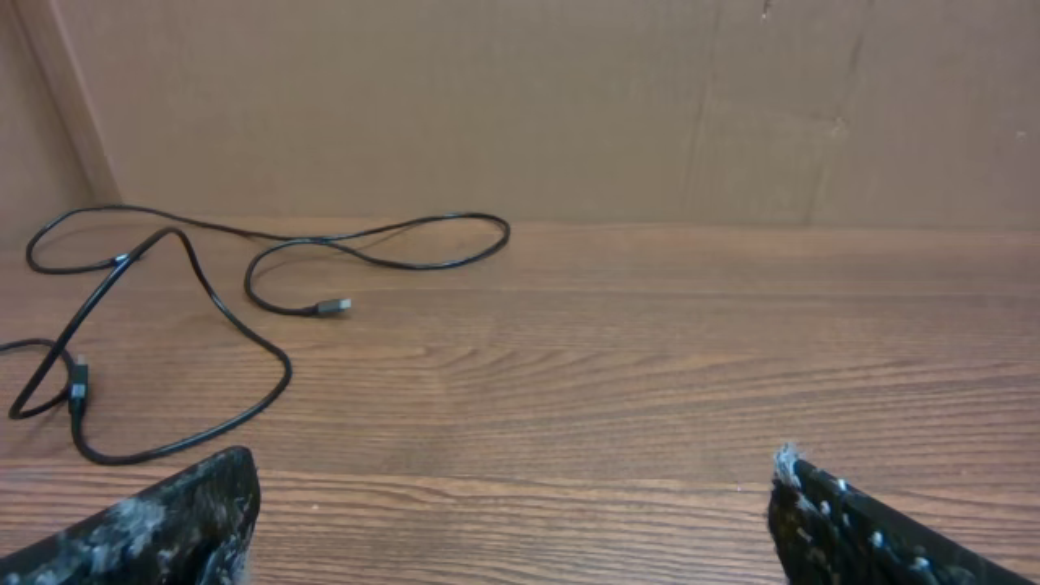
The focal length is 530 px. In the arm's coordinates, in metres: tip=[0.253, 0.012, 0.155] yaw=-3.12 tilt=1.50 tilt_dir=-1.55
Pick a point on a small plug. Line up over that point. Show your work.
Small plug: at (337, 306)
Spot straight below the gripper: below the picture
Gap right in the picture ≈ -0.148 m
Gap up in the picture ≈ 0.304 m
Picture right, in the arm's axes = (cos(yaw), sin(yaw)) = (cos(-3.12), sin(-3.12)) = (-1.000, -0.022)
Picture up, in the arm's axes = (-sin(yaw), cos(yaw)) = (0.022, -1.000)
Move = gap right × picture right + gap up × picture up = -0.148 × (-1.000, -0.022) + 0.304 × (0.022, -1.000) = (0.155, -0.301) m
Goal = tip + move = (0.253, 0.012) + (0.155, -0.301) = (0.408, -0.289) m
Length of the move = √(0.155² + (-0.301)²) = 0.339 m
Already lined up (within 0.02 m)? 0.339 ≥ 0.02, so no
